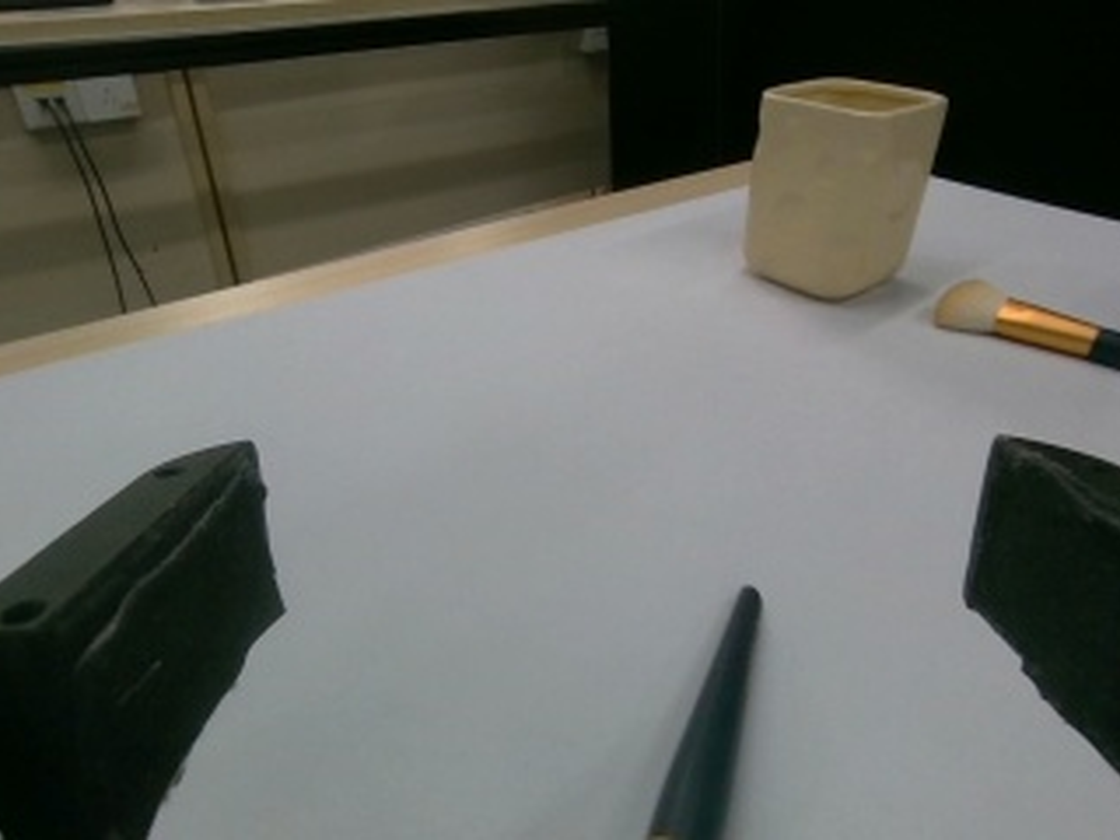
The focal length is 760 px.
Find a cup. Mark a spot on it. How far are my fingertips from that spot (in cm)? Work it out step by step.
Where the fingertips would meet: at (612, 464), depth ≈ 11.2 cm
Cup: at (848, 131), depth ≈ 39.3 cm
Forward = object depth − fingertip depth = 39.3 − 11.2 = 28.1 cm
Right of the fingertips ≈ 15.0 cm
Down from the fingertips ≈ -15.7 cm
Straight-line distance = √(forward² + right² + down²) = √(28.1² + 15.0² + (-15.7)²) = 35.5 cm
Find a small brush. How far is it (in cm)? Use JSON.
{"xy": [978, 309], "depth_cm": 40.9}
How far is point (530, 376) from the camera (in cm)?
38.1
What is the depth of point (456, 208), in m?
1.772
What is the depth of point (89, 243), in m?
1.319
